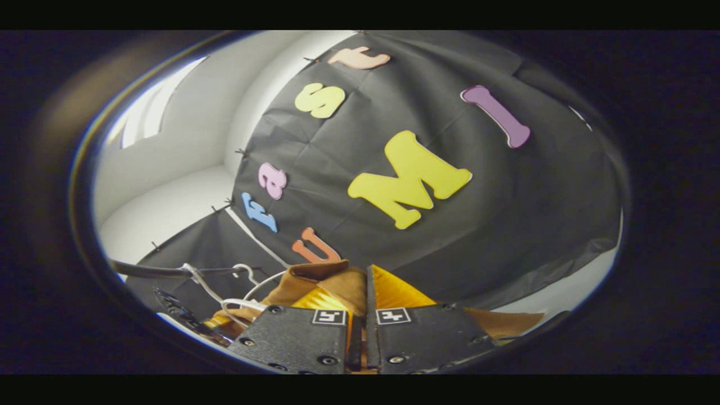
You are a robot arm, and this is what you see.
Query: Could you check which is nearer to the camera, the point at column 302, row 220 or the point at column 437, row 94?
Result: point at column 437, row 94
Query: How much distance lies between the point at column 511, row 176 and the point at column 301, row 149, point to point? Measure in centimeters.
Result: 86.4
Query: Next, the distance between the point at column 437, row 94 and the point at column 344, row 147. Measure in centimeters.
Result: 41.6
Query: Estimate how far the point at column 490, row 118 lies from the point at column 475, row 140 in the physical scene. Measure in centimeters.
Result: 10.6
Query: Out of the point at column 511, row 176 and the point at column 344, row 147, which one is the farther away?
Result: point at column 344, row 147
